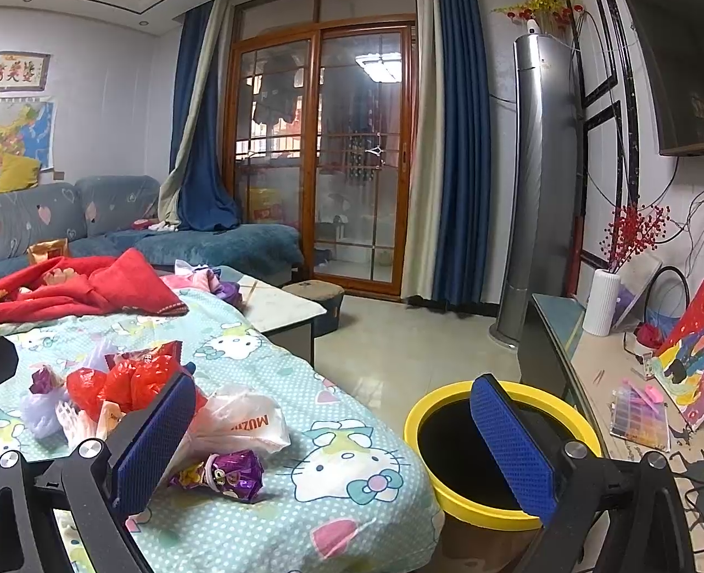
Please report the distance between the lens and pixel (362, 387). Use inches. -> Around 53.6 in
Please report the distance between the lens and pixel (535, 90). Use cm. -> Around 139.5 cm
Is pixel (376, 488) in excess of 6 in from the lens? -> Yes
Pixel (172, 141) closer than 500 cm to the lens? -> Yes
